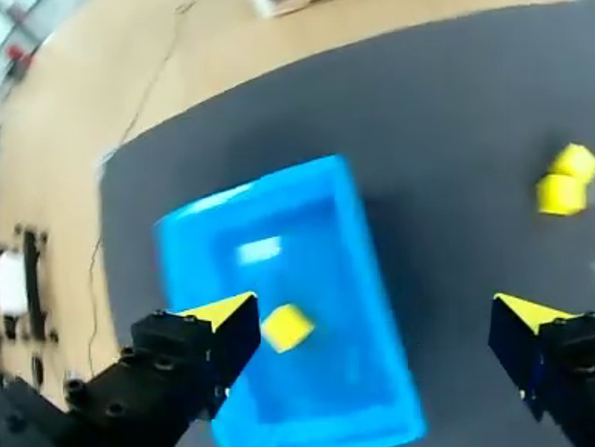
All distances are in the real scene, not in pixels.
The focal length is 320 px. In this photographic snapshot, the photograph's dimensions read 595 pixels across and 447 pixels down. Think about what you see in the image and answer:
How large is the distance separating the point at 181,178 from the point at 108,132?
1.510 m

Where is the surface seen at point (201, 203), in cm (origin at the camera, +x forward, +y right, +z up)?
(26.9, -8.3, 1.5)

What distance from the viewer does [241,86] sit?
14.47 inches

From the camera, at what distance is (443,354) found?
25.3cm

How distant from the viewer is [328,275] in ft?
0.969

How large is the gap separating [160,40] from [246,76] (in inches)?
28.84

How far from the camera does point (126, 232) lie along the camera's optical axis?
385 mm

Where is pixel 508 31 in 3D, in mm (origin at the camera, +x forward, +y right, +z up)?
(277, 246, 232)

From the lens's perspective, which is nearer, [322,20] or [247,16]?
[322,20]

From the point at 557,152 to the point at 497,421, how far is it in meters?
0.282

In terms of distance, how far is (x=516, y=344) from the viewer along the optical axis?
7.7cm

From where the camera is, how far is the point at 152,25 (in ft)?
5.170

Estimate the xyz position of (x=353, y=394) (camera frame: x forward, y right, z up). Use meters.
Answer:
(0.272, 0.043, -0.161)

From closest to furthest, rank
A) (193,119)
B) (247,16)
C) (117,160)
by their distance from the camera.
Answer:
(193,119) → (117,160) → (247,16)

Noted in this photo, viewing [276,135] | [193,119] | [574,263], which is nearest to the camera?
[574,263]

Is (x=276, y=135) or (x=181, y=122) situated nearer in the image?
(x=276, y=135)

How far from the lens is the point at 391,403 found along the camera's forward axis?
25.8cm

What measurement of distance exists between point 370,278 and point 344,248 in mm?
75

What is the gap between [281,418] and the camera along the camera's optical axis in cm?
28.6

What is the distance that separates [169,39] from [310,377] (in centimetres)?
180.8

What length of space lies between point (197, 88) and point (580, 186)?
1473 millimetres

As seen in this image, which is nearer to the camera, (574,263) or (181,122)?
(574,263)

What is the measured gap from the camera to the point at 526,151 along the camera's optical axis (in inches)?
10.06
